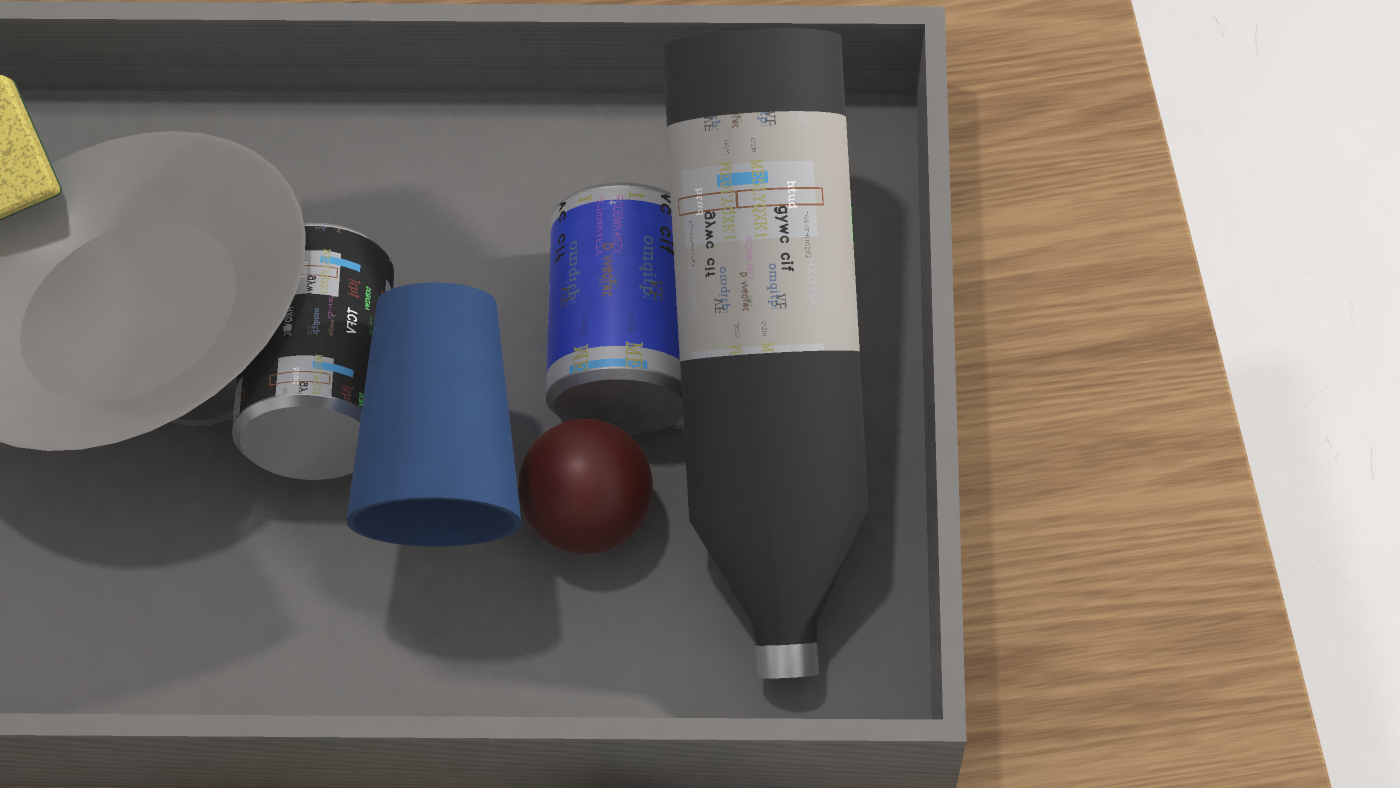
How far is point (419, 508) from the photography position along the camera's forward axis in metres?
1.596

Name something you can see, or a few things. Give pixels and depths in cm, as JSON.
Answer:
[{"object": "ball", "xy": [585, 486], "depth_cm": 158.8}, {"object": "can", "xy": [614, 309], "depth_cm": 161.8}]

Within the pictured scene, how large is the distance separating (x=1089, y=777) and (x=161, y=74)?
612mm

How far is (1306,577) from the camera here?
241.2 centimetres

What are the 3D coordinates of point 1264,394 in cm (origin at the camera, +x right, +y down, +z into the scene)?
(42.6, 0.0, 247.6)

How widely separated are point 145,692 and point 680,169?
36.7 cm

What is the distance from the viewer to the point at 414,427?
5.033 feet

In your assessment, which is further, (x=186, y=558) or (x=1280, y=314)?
(x=1280, y=314)

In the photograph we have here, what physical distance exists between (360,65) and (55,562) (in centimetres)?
30.9

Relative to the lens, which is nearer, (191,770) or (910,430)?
(191,770)

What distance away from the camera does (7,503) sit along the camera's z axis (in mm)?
1654

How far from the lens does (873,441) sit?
5.474 ft

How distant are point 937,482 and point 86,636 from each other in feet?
1.401

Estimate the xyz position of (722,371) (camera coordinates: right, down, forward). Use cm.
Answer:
(1.1, -1.1, 156.8)

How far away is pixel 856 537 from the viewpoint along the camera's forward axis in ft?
5.399

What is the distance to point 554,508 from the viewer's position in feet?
5.227

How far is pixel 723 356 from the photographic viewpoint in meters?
1.568
